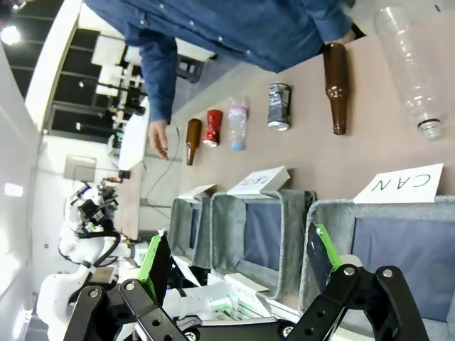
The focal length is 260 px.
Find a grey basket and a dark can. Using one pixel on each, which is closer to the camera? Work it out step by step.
Grey basket: at (341, 222), depth: about 42.7 cm
Dark can: at (279, 106), depth: about 59.8 cm
Compare the depths: 42.7 < 59.8
Closer to the camera: grey basket
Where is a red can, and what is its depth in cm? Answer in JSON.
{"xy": [214, 127], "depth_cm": 87.1}
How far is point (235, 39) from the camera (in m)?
0.57
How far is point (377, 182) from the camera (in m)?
0.37
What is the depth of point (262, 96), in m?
0.73
